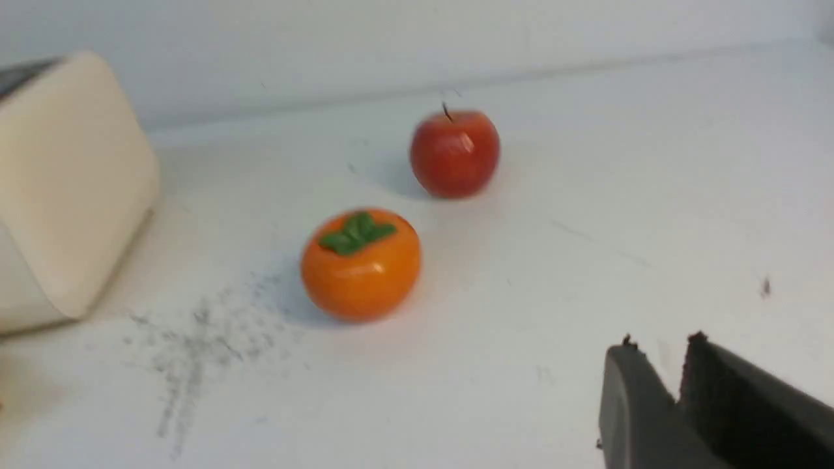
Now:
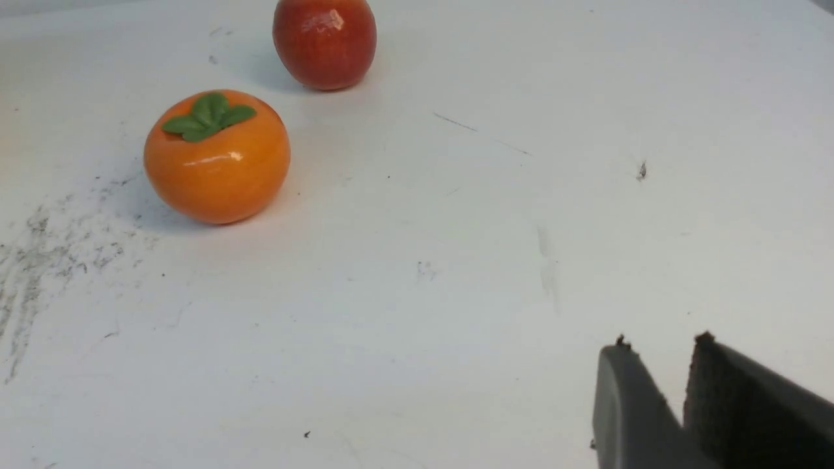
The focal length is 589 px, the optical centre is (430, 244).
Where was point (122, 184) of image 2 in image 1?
[274, 281]
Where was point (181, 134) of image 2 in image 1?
[334, 248]
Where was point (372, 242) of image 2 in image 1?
[496, 350]
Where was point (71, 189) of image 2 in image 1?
[230, 283]
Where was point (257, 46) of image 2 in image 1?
[389, 156]
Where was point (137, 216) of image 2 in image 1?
[285, 311]
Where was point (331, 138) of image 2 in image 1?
[456, 245]
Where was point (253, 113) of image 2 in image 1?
[394, 230]
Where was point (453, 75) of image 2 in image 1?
[572, 188]
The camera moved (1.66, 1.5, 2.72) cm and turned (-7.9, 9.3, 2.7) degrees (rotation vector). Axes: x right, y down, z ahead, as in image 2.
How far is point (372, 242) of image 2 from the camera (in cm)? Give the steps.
Same point in image 1: (496, 350)
Lens distortion: small
With the camera's turn undone = (496, 350) rotated by (7.9, -9.3, -2.7) degrees = (403, 266)
Disparity in x = 403 − 372 = 31 px
Pixels from centre = 403 − 430 = -27 px
Depth = (focal length × move right − pixels from centre × move ahead) / disparity = (589 × 1.66 − (-27) × 2.72) / 31 = (977.74 − (-73.44)) / 31 = 1051.18 / 31 = 33.9 cm
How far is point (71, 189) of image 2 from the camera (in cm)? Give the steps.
Same point in image 1: (230, 283)
Lens distortion: small
With the camera's turn undone = (230, 283) rotated by (7.9, -9.3, -2.7) degrees = (117, 214)
Disparity in x = 117 − 71 = 46 px
Pixels from centre = 117 − 430 = -313 px
Depth = (focal length × move right − pixels from centre × move ahead) / disparity = (589 × 1.66 − (-313) × 2.72) / 46 = (977.74 − (-851.36)) / 46 = 1829.1 / 46 = 39.8 cm
